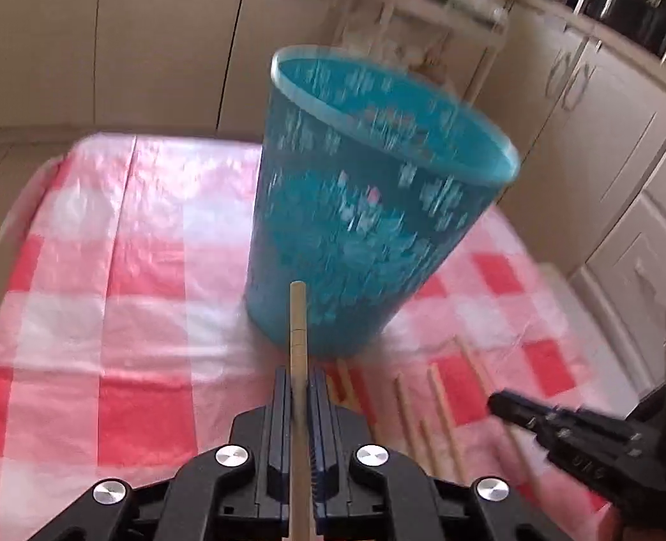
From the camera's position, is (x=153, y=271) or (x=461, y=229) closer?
(x=461, y=229)

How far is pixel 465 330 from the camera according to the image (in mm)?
317

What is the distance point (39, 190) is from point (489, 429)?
0.511m

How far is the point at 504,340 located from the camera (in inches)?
12.73

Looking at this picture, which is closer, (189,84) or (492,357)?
(492,357)

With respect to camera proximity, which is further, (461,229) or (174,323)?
(174,323)

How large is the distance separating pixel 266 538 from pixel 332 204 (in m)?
0.128

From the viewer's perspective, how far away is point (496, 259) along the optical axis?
0.403 meters

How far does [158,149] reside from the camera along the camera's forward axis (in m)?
0.350

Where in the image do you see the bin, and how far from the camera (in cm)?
(359, 220), 16.3 cm

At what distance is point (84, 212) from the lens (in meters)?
0.267

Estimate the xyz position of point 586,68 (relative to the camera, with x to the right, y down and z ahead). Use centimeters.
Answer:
(62.8, -48.4, 71.4)

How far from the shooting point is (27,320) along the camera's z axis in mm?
191

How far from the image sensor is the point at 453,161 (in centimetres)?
23.1

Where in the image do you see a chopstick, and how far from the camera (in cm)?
[297,336], 14.1 cm

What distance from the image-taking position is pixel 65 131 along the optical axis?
927 mm

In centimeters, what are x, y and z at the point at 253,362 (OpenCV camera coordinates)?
(-4.9, 5.7, 23.7)

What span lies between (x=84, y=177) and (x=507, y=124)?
1063mm

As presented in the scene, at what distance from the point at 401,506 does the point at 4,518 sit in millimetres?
195
